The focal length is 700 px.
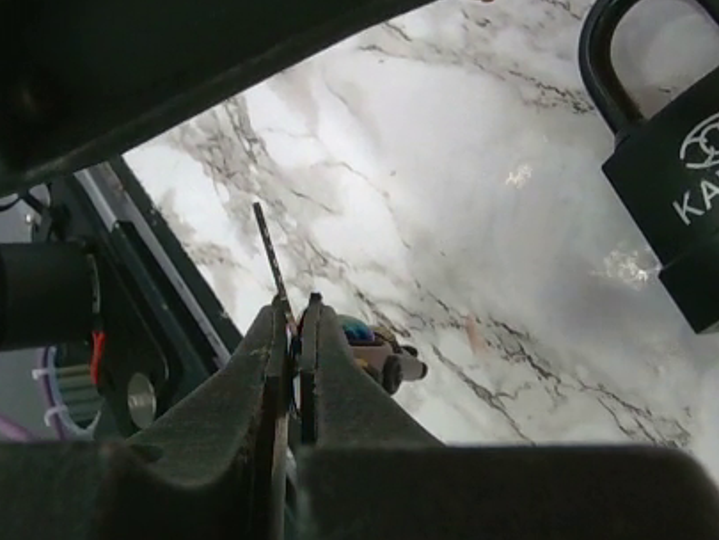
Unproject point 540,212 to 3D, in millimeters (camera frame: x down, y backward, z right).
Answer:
(-18, -213, 55)

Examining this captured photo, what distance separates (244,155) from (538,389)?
0.566 ft

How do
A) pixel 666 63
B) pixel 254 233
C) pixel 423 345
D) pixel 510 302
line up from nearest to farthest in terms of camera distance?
pixel 666 63 < pixel 510 302 < pixel 423 345 < pixel 254 233

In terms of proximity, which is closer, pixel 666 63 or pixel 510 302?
pixel 666 63

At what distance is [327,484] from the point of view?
0.033 m

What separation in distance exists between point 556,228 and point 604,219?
1.5 centimetres

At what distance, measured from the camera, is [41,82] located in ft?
0.297

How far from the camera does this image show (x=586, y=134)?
0.201 m

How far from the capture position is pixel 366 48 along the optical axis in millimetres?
261

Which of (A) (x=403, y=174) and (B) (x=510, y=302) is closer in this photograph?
(B) (x=510, y=302)

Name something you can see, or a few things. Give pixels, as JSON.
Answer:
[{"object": "thin blade", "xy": [268, 247]}]

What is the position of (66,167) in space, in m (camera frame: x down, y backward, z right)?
(-0.013, -0.089, -0.038)

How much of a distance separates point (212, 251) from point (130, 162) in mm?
99

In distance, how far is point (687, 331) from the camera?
0.607ft

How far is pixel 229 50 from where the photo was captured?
0.307ft

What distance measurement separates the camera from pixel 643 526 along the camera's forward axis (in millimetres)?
33

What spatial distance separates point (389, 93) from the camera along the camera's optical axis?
25.3 cm

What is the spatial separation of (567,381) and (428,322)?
0.054 metres
